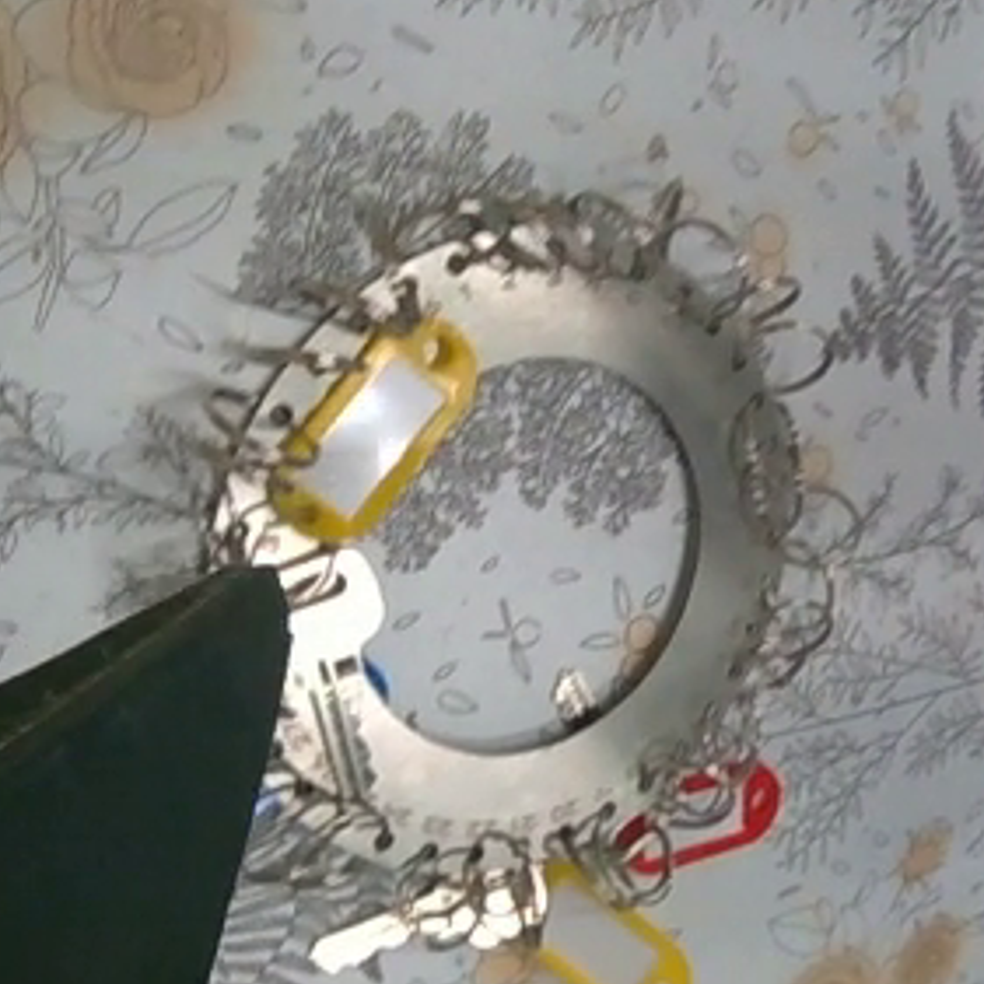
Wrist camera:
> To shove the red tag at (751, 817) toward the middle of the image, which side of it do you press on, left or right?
right
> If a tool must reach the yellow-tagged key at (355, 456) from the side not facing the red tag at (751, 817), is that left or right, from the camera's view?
left
